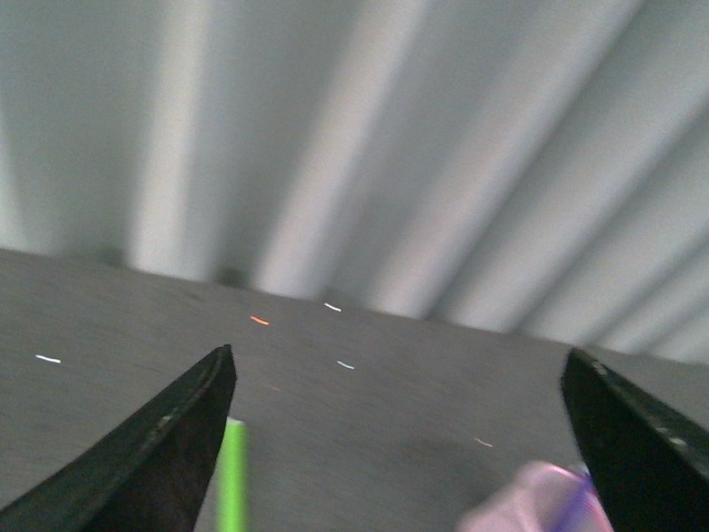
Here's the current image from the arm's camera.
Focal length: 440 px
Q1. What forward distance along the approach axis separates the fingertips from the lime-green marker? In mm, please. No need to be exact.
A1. 122mm

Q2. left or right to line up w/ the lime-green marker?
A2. left

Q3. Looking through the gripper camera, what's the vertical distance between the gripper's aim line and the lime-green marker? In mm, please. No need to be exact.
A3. down 263mm

